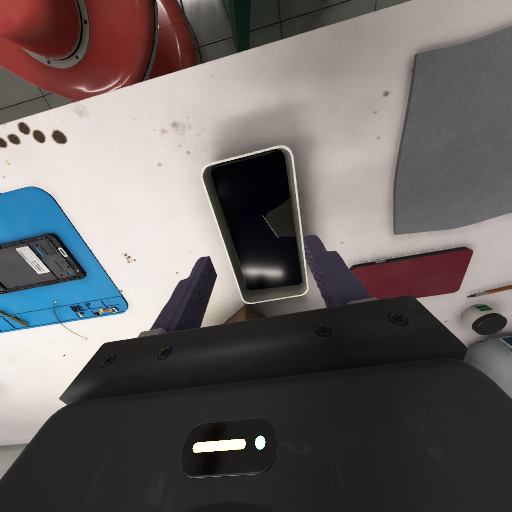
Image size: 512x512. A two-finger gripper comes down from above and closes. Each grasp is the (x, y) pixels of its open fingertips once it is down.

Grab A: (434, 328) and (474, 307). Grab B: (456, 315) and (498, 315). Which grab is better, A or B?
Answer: B

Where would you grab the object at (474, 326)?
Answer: [[458, 326], [498, 303]]

